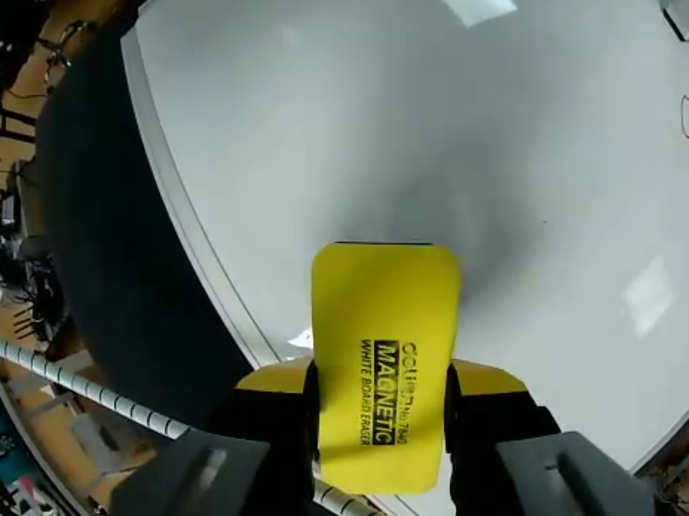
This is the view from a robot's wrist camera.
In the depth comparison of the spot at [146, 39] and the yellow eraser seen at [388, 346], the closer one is the yellow eraser seen at [388, 346].
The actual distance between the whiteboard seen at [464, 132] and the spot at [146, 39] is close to 0.240 metres.
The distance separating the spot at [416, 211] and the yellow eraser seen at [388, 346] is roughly 0.078 metres.
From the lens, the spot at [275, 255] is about 0.159 metres away.
